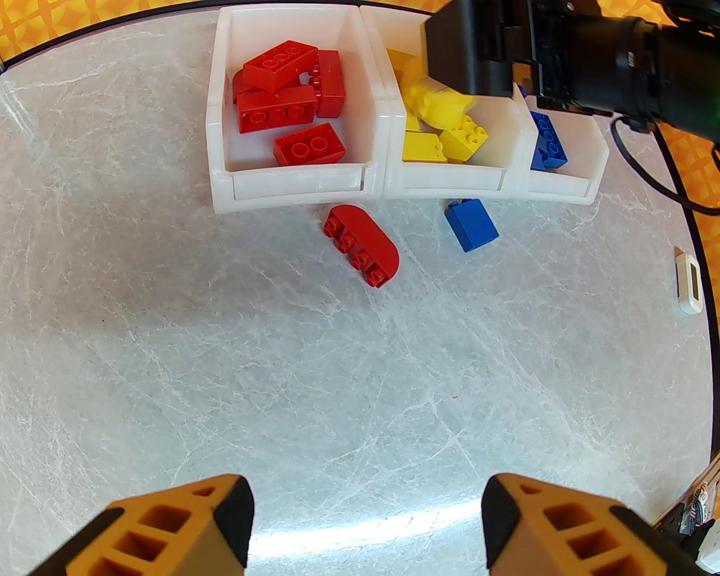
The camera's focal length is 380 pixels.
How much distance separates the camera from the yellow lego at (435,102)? Roughly 268 millimeters.
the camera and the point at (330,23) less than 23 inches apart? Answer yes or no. Yes
